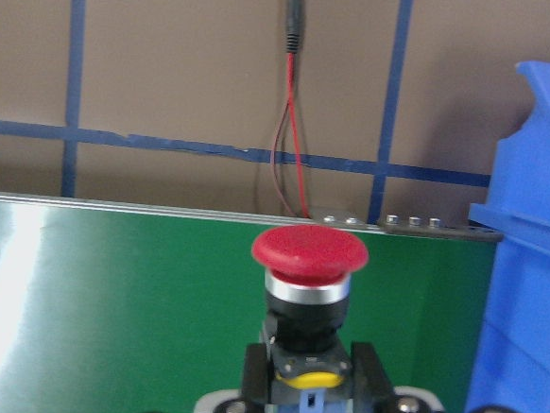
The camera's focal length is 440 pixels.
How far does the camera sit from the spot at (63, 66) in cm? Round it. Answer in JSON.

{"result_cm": 32}

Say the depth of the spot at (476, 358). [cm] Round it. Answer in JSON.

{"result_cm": 30}

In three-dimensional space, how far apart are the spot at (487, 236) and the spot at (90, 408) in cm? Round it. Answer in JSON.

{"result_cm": 28}

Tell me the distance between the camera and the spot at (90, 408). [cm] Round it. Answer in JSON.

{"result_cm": 28}

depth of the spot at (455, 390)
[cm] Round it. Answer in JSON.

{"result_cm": 30}

